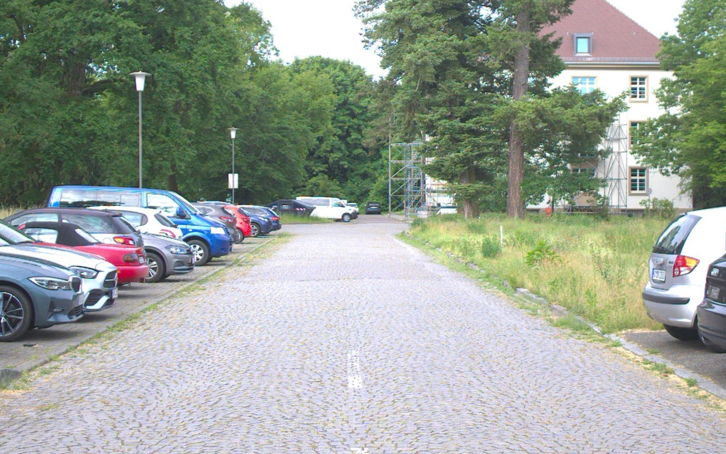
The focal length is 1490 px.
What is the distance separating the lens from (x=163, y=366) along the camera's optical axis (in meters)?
14.3

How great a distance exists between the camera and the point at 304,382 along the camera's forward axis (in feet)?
42.8

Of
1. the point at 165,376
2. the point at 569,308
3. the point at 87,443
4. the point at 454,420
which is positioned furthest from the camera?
the point at 569,308

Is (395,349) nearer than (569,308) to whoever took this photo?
Yes

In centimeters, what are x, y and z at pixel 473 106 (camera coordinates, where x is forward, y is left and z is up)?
(7930, -588, 635)

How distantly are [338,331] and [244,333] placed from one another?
1143 millimetres

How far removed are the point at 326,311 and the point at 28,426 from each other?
10.4 meters

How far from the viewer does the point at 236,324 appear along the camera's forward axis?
1936 centimetres

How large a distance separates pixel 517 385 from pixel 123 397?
3.41m

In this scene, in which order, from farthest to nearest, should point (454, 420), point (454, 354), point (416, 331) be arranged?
point (416, 331)
point (454, 354)
point (454, 420)

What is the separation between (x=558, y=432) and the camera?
10.2 meters

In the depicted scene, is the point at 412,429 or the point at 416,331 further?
the point at 416,331

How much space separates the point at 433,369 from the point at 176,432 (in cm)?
412

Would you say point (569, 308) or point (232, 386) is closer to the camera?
point (232, 386)

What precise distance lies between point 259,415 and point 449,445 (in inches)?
74.5

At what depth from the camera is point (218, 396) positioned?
12191 millimetres

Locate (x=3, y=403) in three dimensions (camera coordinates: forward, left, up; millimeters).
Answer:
(12149, 2933, -1425)

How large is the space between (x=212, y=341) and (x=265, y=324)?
235cm

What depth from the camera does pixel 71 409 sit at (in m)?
11.5

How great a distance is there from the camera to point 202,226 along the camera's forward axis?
37818 millimetres

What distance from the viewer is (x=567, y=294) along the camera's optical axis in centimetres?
2290

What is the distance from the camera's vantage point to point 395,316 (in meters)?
20.0

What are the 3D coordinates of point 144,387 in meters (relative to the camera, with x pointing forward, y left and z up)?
(12.84, 1.89, -1.37)
